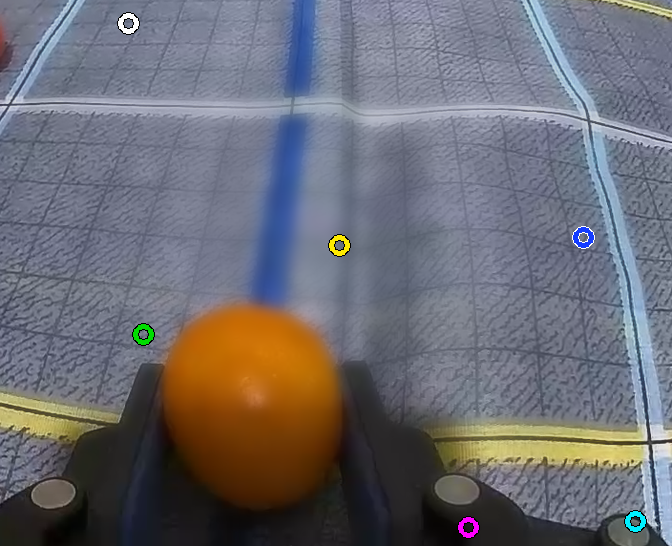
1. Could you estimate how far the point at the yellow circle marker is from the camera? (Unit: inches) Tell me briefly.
Depth: 6 in.
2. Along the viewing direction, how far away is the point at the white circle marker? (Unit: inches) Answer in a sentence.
That's 8 in.
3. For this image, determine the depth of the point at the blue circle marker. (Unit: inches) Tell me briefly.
6 in.
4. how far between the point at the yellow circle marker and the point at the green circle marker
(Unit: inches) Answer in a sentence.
My estimate is 2 in.
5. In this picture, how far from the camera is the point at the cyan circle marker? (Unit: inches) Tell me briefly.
Around 3 in.
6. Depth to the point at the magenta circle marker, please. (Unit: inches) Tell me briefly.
Depth: 3 in.
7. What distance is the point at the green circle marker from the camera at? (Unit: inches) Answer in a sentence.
The depth is 5 in.
